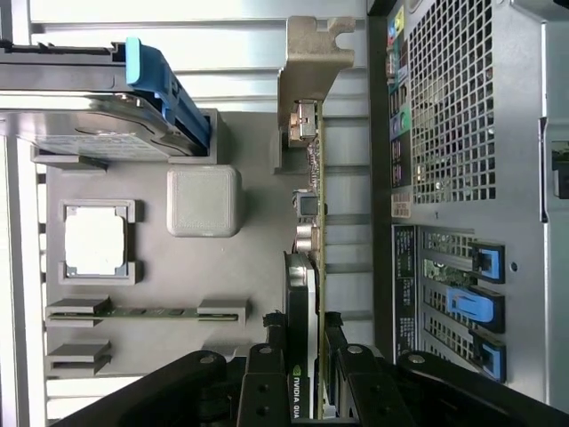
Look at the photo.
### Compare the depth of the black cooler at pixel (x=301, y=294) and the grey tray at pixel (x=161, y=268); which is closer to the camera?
That's the black cooler.

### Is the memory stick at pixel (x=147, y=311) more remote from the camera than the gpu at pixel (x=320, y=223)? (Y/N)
Y

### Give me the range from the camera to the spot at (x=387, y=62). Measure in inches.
10.2 inches from the camera.

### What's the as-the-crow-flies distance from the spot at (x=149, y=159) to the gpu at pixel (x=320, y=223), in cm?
About 16.8 centimeters, straight-line.

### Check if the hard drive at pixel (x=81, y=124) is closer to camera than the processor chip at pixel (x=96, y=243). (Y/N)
Y

